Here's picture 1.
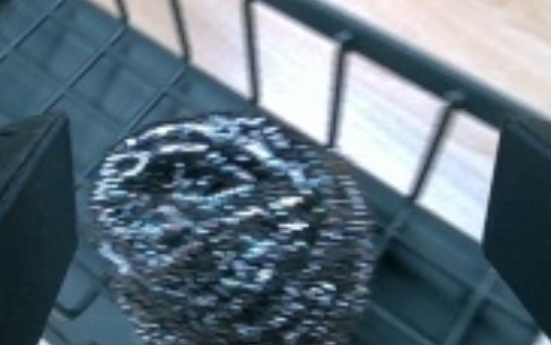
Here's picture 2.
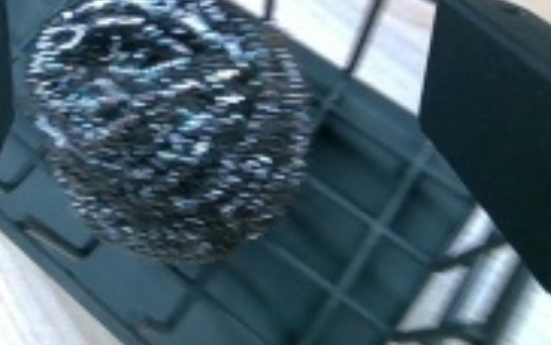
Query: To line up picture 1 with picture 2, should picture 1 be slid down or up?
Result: Up.
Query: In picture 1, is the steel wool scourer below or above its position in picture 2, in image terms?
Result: Below.
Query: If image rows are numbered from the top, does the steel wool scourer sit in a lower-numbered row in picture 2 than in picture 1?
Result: Yes.
